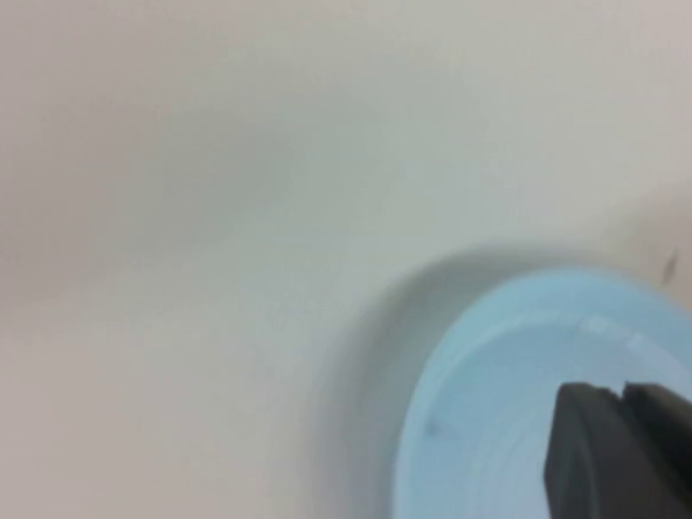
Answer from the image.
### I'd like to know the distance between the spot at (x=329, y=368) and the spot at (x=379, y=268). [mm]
about 47 millimetres

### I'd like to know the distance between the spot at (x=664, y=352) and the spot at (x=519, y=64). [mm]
about 153 millimetres

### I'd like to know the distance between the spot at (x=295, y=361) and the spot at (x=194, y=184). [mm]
about 75 millimetres

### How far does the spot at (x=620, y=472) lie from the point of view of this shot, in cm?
about 8.6 centimetres

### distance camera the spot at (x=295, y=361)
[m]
about 0.252 metres

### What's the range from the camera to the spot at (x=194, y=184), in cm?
about 26.2 centimetres

